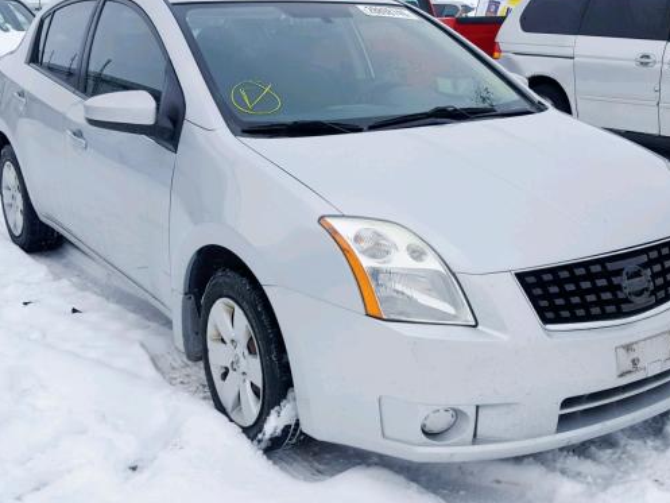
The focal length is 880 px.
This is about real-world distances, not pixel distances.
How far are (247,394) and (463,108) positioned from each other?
150 centimetres

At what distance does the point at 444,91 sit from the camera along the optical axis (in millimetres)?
3813

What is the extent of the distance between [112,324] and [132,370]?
0.60 metres

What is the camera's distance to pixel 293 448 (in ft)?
10.5

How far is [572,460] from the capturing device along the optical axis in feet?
9.98

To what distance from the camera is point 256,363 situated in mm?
2999

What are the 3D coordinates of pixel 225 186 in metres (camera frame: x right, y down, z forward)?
(-0.38, -0.22, 3.07)

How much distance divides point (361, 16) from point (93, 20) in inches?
54.1

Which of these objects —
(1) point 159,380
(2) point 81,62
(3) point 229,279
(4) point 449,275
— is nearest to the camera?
(4) point 449,275

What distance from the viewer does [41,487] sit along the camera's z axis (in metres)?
2.84

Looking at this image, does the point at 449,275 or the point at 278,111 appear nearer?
the point at 449,275

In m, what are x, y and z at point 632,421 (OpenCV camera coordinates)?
(0.95, 0.54, 2.80)

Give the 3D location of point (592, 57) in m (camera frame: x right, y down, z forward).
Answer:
(2.44, -1.84, 8.26)

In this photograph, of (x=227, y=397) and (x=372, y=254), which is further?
(x=227, y=397)

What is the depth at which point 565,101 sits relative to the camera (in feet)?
28.5

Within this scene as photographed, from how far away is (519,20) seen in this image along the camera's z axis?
357 inches

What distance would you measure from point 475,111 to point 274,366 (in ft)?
4.84

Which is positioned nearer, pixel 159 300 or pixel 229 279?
pixel 229 279

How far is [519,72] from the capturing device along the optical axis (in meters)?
4.82

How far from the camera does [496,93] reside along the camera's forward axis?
394 cm

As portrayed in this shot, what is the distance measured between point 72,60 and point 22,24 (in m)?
4.96

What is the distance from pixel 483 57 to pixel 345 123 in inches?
48.0

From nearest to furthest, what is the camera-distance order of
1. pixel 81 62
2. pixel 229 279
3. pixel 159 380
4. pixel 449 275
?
pixel 449 275, pixel 229 279, pixel 159 380, pixel 81 62
